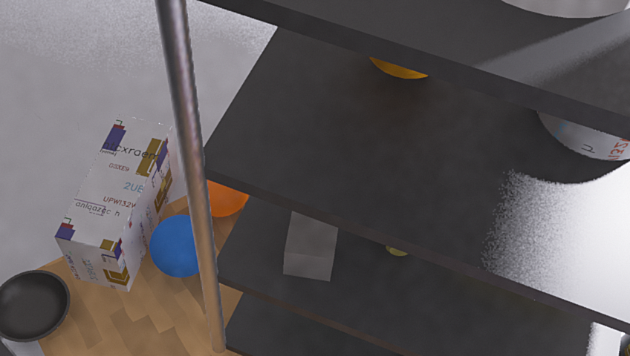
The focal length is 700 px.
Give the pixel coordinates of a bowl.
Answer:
[33, 305]

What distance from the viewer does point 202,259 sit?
54.8 cm

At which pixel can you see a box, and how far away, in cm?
[120,203], 70.2 cm

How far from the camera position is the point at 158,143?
74.7cm

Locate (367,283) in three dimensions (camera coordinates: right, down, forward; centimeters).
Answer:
(4.4, 8.8, 58.4)

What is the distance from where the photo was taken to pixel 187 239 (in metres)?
0.716

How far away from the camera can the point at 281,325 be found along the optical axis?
2.373ft

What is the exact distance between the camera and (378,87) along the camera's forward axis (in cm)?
50.0

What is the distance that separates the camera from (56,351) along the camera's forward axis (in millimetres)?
707

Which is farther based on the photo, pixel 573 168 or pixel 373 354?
pixel 373 354

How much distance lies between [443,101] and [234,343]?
0.353 m

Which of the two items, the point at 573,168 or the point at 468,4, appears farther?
the point at 573,168

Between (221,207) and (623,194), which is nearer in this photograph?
(623,194)

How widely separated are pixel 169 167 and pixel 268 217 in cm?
21.8

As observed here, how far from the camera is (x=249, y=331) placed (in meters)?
0.718

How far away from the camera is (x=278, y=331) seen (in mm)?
720

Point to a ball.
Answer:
(174, 247)

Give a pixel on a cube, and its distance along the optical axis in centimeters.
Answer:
[309, 248], 55.5 centimeters

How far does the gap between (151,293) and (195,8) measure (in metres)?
0.442

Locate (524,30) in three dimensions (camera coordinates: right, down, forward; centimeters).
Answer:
(9.5, -6.7, 31.7)

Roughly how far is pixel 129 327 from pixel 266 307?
5.61 inches
